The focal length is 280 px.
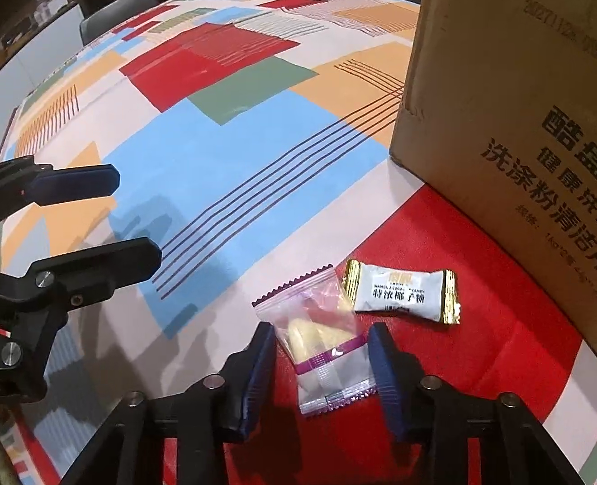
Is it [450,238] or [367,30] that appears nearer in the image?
[450,238]

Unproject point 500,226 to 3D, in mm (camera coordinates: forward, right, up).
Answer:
(126, 112, 10)

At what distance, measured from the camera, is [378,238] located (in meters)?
0.15

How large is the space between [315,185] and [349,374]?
10.7 centimetres

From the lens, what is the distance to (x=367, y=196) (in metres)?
0.16

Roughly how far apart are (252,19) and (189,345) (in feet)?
1.49

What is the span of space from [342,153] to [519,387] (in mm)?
180

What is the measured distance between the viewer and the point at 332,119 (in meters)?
0.19

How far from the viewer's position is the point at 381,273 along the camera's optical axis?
0.13 metres

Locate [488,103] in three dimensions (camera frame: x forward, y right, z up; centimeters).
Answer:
(8.6, 7.8, 6.0)

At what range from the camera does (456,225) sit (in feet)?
0.48

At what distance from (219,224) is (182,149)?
0.266 feet

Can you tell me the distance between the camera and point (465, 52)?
78mm

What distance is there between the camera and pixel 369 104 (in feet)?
0.66

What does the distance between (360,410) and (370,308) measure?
4.8 cm

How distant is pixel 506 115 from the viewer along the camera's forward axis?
3.25 inches

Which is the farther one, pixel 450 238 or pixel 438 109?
pixel 450 238

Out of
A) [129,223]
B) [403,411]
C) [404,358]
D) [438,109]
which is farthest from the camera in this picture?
[129,223]

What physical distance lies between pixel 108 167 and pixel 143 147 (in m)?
0.09

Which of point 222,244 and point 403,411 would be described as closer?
point 403,411

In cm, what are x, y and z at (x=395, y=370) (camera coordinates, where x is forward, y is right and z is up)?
(8.1, 3.1, -4.2)

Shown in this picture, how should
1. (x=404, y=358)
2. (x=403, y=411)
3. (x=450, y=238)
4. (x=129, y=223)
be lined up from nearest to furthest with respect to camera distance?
1. (x=403, y=411)
2. (x=404, y=358)
3. (x=450, y=238)
4. (x=129, y=223)

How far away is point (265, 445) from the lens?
0.10 metres
